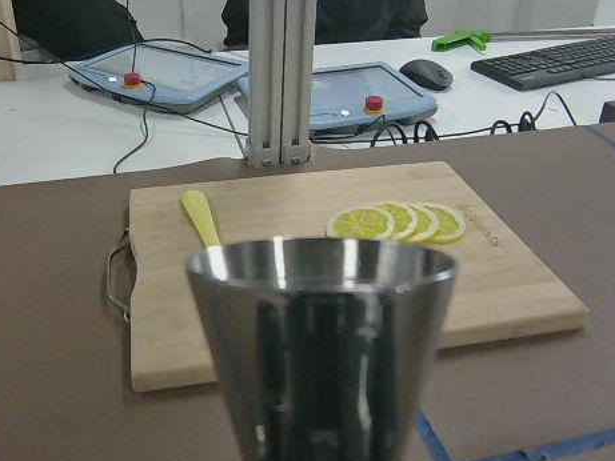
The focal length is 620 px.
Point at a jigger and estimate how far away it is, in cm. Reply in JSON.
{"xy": [323, 327], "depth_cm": 9.7}
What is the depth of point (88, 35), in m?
1.384
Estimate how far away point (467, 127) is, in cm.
101.8
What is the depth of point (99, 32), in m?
1.384
